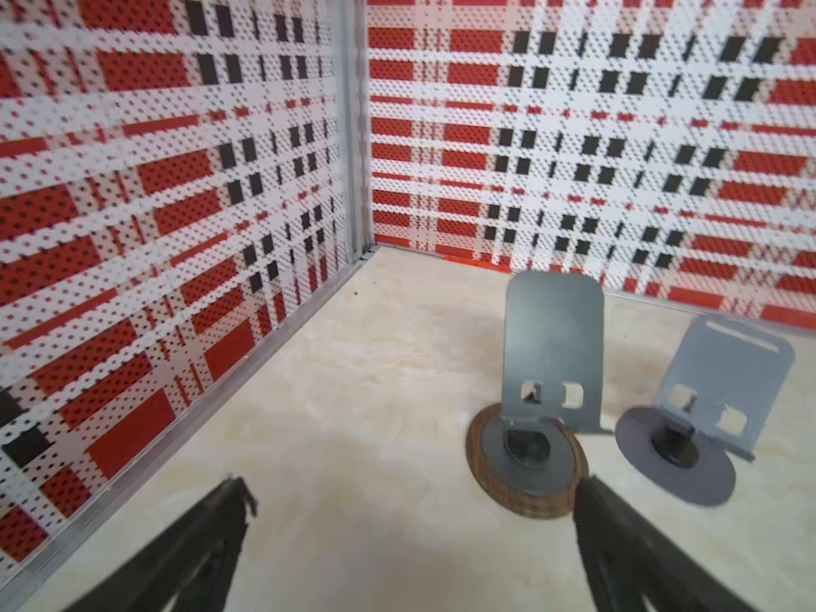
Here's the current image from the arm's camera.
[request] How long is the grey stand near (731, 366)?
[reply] 0.128 metres.
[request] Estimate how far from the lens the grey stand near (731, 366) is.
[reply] Roughly 0.243 metres.
